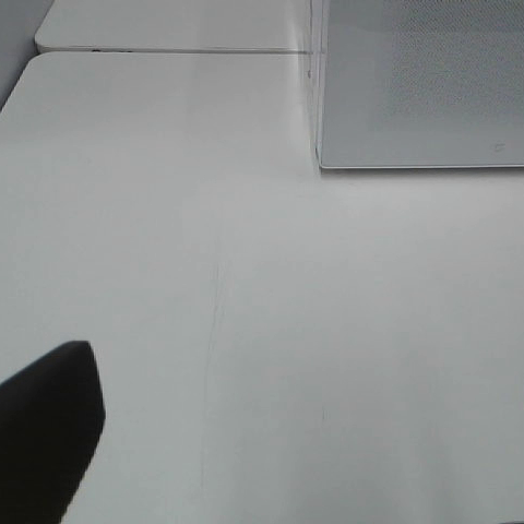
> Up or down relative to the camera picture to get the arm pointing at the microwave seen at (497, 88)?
The gripper should go up.
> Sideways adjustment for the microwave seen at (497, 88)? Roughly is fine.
Estimate: 6in to the right.
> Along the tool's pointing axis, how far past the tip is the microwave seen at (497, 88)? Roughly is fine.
Looks like 16in.
